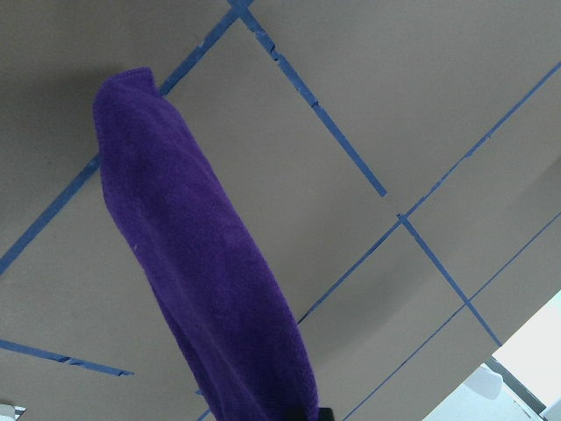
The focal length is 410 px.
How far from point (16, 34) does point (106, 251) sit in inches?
8.15

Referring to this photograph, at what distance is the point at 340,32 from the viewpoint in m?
0.40

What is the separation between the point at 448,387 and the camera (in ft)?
3.77

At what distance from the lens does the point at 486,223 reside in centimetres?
74.5

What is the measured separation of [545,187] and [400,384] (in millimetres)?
540

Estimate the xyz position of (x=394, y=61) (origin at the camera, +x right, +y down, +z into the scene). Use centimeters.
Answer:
(12.7, -16.8, 45.4)

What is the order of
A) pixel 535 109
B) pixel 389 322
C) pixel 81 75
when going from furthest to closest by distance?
pixel 389 322 > pixel 535 109 > pixel 81 75

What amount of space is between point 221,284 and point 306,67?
28.5cm

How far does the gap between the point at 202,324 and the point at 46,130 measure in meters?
0.23

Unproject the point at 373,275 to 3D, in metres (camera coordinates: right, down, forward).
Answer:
(0.151, 0.102, 0.662)

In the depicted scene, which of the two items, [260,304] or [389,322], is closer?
[260,304]

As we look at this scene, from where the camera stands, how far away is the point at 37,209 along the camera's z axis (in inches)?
14.05

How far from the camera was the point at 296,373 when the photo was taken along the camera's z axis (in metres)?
0.17

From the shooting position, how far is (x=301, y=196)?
496 millimetres

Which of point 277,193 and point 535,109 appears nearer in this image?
point 277,193

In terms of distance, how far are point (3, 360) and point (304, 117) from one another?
0.40 metres

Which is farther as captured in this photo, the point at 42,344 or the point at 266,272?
the point at 42,344

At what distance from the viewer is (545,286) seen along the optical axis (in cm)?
108.6

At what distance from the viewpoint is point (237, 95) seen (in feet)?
1.27

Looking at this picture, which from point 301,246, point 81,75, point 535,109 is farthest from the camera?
point 535,109

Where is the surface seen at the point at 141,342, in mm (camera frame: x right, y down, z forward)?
(-170, 158, 498)

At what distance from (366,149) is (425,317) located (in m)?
0.48

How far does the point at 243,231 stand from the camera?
8.48 inches
